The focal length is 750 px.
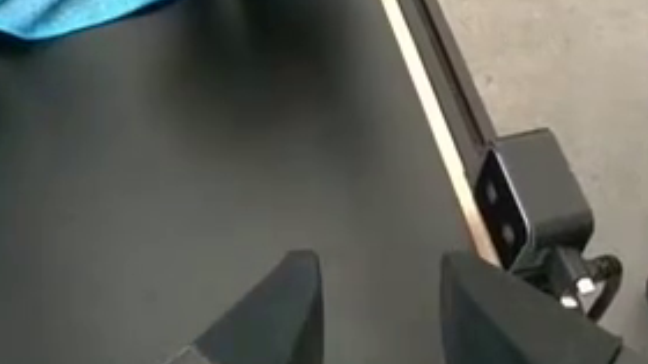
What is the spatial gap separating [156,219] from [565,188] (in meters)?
0.179

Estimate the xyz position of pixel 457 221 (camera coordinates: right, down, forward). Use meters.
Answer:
(0.059, 0.017, 0.333)

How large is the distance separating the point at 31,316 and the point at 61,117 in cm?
10.3

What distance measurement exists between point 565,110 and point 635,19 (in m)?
0.250

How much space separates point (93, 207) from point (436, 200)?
6.22 inches

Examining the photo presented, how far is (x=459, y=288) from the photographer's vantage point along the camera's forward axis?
95 millimetres

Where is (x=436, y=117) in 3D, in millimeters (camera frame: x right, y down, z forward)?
(54, -31, 358)

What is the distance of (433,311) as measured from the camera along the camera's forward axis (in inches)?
12.38

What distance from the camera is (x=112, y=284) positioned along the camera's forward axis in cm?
33.0

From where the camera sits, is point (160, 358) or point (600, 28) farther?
point (600, 28)

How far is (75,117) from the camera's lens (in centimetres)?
37.4

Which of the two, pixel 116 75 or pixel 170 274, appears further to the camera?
pixel 116 75

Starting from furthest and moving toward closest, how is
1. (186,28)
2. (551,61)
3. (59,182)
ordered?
(551,61)
(186,28)
(59,182)

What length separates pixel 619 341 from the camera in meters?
0.076

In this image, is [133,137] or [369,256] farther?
[133,137]

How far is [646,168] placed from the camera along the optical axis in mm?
1239

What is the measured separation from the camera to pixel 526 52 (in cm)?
136.3

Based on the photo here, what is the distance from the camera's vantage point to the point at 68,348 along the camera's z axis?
0.318m

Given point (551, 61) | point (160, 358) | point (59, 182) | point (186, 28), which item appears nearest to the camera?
point (160, 358)

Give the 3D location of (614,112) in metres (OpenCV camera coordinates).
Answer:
(0.501, -0.120, 1.294)

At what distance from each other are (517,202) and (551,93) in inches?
43.54

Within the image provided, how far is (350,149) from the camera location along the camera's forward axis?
354 millimetres
